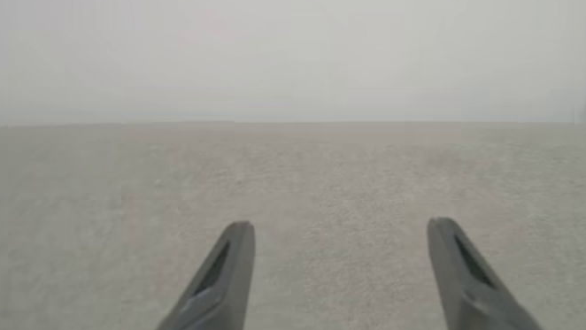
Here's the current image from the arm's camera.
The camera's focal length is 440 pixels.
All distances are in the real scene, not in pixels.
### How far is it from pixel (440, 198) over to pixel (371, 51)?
Measured point to point, pixel (440, 198) and pixel (371, 51) are 336 millimeters apart.

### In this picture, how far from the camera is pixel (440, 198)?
The depth of pixel (440, 198) is 315 millimeters.

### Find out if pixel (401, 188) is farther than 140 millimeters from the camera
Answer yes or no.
Yes.

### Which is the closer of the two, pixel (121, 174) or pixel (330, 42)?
Of pixel (121, 174) and pixel (330, 42), the camera is closer to pixel (121, 174).

